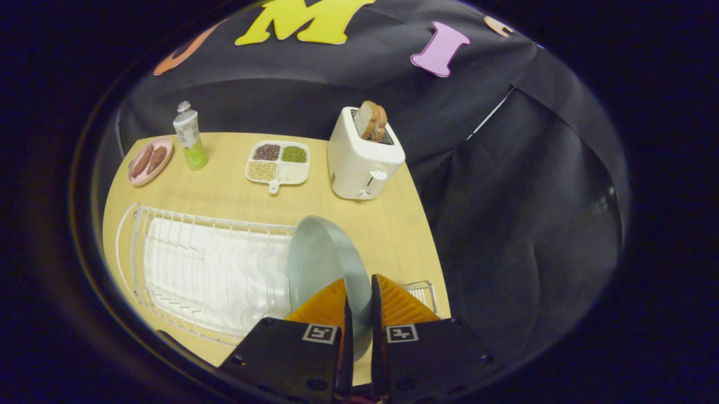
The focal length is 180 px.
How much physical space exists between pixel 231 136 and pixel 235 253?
446 mm

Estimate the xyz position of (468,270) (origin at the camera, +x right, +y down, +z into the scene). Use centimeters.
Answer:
(47.5, 33.1, 67.8)

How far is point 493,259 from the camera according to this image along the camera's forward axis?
1.881 feet

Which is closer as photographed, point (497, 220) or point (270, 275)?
point (270, 275)

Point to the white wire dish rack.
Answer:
(191, 269)

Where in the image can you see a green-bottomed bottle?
(190, 143)

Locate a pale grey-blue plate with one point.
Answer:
(320, 258)

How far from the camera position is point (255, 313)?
0.224 m

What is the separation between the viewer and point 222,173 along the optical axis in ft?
1.173

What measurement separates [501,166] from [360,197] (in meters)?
0.630

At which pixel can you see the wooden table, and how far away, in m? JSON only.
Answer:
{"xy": [224, 191], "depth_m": 0.339}

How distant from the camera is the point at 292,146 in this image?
1.580ft

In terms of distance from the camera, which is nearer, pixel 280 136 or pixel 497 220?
pixel 280 136

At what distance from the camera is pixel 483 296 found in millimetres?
556

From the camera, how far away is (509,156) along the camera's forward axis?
1.779 feet

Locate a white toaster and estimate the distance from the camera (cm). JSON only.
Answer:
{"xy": [362, 160], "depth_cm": 35.0}

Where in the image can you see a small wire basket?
(422,292)

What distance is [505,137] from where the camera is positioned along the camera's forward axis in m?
0.541

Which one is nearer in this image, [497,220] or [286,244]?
[286,244]

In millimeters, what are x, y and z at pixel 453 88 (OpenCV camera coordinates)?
(354, -543, 500)

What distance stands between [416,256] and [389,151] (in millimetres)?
310

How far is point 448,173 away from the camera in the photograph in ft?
2.881

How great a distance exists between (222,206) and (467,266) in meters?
0.933
